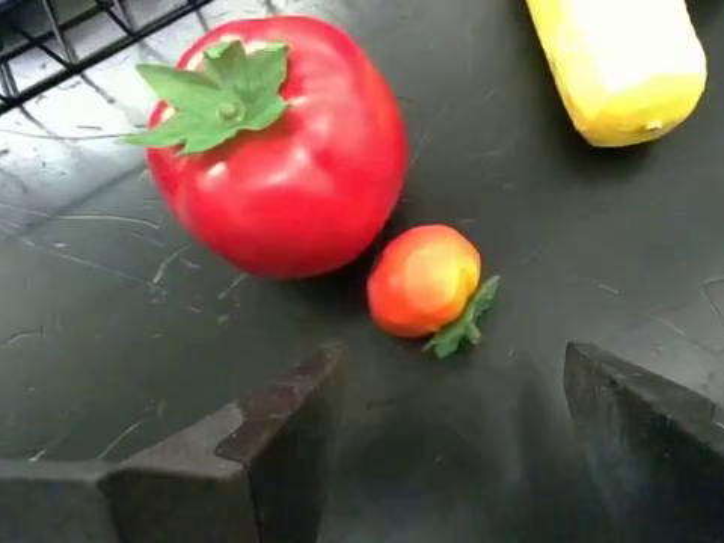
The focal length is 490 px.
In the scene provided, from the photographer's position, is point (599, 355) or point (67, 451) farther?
point (67, 451)

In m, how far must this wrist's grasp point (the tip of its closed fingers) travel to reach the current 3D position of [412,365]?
0.042

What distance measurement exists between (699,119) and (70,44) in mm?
251

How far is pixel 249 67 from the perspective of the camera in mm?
112

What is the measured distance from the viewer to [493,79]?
0.564ft

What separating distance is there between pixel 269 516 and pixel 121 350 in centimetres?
12.5

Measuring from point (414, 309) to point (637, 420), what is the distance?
62 mm

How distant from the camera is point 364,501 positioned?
0.139m

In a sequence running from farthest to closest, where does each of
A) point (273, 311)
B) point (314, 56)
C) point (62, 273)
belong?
point (62, 273)
point (273, 311)
point (314, 56)

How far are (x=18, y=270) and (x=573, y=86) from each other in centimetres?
20.1

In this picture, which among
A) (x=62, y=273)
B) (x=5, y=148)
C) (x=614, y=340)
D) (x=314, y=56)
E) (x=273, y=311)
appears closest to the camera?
(x=314, y=56)

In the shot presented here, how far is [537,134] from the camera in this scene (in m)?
0.162

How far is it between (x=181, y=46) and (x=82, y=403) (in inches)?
5.60

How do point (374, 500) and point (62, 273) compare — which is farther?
point (62, 273)

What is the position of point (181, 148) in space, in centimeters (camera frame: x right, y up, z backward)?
(-4.0, 2.7, -11.4)

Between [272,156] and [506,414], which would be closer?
[272,156]

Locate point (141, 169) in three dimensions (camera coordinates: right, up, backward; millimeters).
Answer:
(-82, 38, -192)

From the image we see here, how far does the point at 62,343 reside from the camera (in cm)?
17.6

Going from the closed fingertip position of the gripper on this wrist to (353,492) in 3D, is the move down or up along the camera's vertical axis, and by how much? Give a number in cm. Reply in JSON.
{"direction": "down", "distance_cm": 4.4}

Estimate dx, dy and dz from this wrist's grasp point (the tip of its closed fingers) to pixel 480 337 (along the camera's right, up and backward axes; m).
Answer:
(0.015, 0.000, -0.038)

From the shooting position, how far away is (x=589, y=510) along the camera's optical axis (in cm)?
12.5

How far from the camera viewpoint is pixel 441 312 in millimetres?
124

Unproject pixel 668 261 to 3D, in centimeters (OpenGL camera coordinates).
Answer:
(9.4, 0.3, -14.0)

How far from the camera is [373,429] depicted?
0.145 meters

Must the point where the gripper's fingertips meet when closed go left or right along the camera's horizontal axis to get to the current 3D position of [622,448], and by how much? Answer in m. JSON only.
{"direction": "right", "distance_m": 0.022}

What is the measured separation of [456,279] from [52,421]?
0.460 feet

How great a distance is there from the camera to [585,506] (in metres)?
0.126
